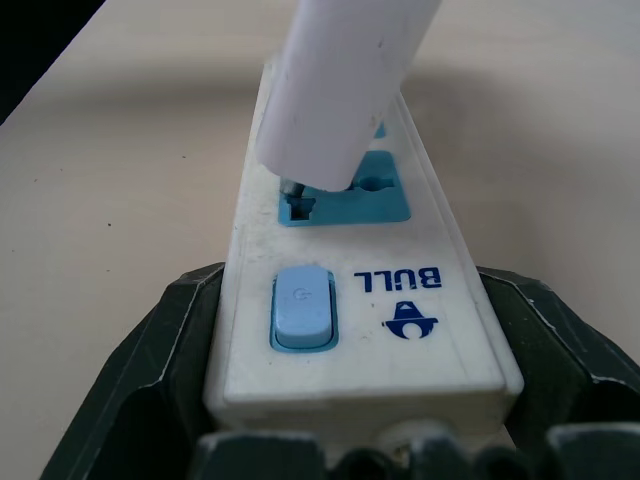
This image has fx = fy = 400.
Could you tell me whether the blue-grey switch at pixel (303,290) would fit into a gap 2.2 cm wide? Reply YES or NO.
YES

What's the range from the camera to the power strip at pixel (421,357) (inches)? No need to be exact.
3 in

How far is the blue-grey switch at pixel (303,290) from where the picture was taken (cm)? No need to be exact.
8 cm

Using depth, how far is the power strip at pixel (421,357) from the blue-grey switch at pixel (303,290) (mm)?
25 mm

